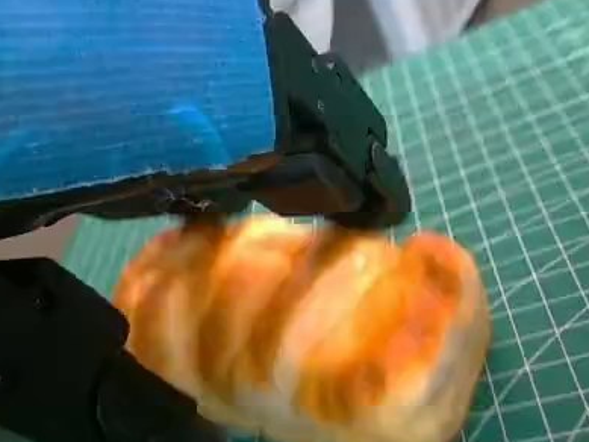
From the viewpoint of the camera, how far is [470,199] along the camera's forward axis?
205 mm

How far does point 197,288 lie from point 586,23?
0.200 m

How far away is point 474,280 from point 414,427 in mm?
40

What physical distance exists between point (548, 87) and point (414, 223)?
80 mm

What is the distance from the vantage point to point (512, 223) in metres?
0.188

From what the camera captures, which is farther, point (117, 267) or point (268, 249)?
point (117, 267)

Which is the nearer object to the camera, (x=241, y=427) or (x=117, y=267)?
(x=241, y=427)

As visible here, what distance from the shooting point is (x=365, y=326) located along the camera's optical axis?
0.446ft

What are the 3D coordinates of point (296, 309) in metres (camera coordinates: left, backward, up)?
(0.000, -0.141, -0.021)

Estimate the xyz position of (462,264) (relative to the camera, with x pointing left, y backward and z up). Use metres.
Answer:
(-0.042, -0.148, -0.011)

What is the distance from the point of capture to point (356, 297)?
140mm

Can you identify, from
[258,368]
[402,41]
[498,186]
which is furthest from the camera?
[402,41]

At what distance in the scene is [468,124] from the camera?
9.34 inches

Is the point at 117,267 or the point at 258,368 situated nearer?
the point at 258,368

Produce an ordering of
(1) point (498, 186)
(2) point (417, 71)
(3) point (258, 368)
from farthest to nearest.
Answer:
(2) point (417, 71) → (1) point (498, 186) → (3) point (258, 368)

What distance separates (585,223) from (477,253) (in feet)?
0.102

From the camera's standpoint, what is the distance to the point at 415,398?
0.127 meters

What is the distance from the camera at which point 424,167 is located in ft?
0.753

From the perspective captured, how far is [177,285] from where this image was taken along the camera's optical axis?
0.163 metres

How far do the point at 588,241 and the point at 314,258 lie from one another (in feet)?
0.268

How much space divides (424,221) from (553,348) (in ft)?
0.225

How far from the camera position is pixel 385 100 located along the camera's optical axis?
28.0 centimetres

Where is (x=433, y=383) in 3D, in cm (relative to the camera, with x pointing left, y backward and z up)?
(-3.1, -12.9, -3.6)
